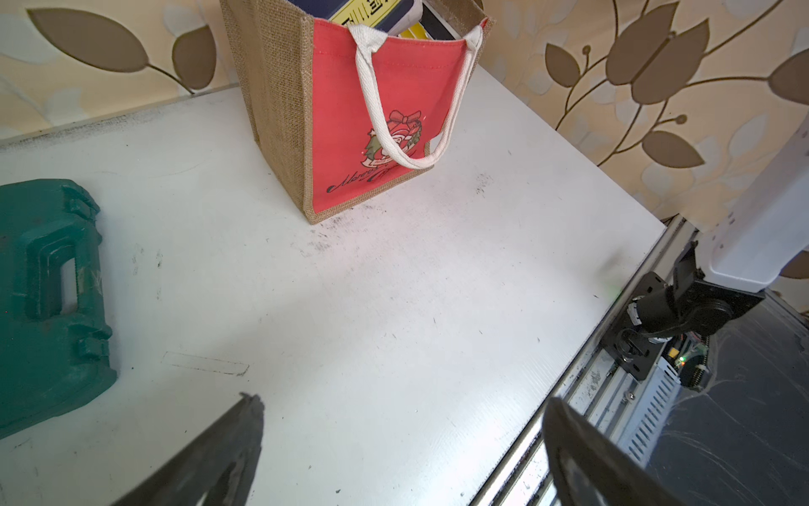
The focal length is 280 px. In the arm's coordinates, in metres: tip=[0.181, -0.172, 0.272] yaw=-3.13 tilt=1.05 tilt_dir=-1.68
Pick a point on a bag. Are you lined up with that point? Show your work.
Bag: pixel (344, 144)
Going straight down, the gripper lands at: (354, 433)
Error right in the picture ≈ -0.046 m
Error up in the picture ≈ 0.278 m
Picture right, in the arm's axes = (cos(yaw), sin(yaw)) = (cos(-3.13), sin(-3.13)) = (-1.000, -0.012)
Picture up, in the arm's axes = (-sin(yaw), cos(yaw)) = (0.012, -1.000)
Move = error right × picture right + error up × picture up = -0.046 × (-1.000, -0.012) + 0.278 × (0.012, -1.000) = (0.049, -0.277) m
New position = tip + move = (0.181, -0.172) + (0.049, -0.277) = (0.230, -0.449) m
Length of the move = √(0.049² + (-0.277)²) = 0.281 m
Lined up (within 0.02 m)? 0.281 ≥ 0.02, so no
